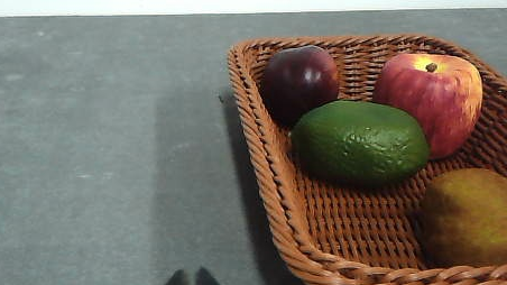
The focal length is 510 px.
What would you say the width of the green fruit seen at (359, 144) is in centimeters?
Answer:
5.2 cm
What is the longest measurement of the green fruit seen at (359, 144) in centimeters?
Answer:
8.5 cm
